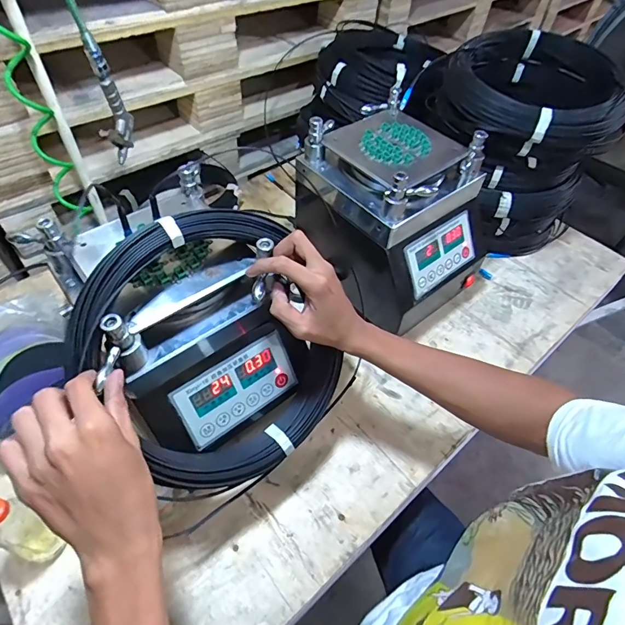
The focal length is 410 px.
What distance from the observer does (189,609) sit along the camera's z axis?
0.50m

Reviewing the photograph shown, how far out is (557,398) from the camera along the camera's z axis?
44.1 cm

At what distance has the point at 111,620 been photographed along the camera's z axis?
0.29 metres

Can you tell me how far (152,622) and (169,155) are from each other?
2.969 feet

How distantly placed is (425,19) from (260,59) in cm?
78.8

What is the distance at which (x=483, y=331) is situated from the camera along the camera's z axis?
2.541ft

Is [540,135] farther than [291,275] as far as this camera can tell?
Yes

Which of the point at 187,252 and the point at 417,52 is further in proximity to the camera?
the point at 417,52

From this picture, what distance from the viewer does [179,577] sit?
20.16 inches

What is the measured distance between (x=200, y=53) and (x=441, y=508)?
3.210 ft

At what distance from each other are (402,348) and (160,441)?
0.30 m

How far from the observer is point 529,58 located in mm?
844

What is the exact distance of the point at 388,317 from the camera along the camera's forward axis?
0.83 meters

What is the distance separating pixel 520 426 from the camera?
446 millimetres

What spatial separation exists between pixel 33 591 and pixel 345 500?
400 millimetres

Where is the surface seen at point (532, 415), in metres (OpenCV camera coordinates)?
(0.234, 0.109, 0.440)

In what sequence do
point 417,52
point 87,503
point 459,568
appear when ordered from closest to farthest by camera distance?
point 87,503, point 459,568, point 417,52

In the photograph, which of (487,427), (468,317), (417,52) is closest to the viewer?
(487,427)

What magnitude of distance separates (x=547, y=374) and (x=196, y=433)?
167.9 cm

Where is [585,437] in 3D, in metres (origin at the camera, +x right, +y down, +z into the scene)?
(0.237, 0.108, 0.359)

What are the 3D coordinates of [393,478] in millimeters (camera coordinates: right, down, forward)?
(118, 242, 603)

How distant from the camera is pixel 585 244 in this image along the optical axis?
0.93 meters

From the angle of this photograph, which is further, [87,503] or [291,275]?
[291,275]
